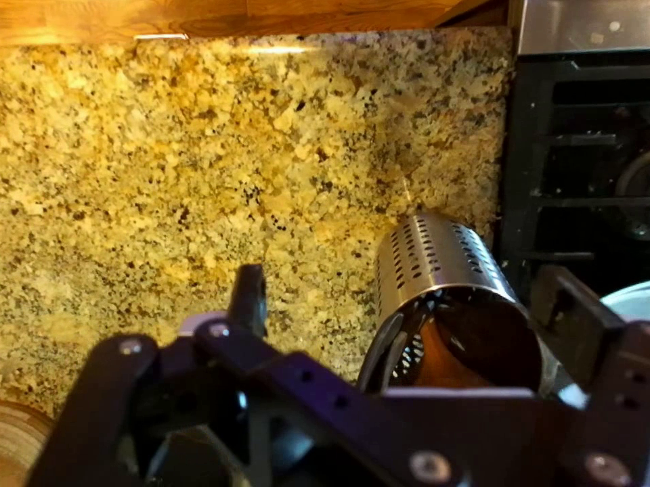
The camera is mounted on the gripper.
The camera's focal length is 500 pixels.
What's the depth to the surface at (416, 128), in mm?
507
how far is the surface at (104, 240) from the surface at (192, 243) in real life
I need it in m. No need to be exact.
0.11
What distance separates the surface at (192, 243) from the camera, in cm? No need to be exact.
57
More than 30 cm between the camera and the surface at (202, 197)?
Yep.
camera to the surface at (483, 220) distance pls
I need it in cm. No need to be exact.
54
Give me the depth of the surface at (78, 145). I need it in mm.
538
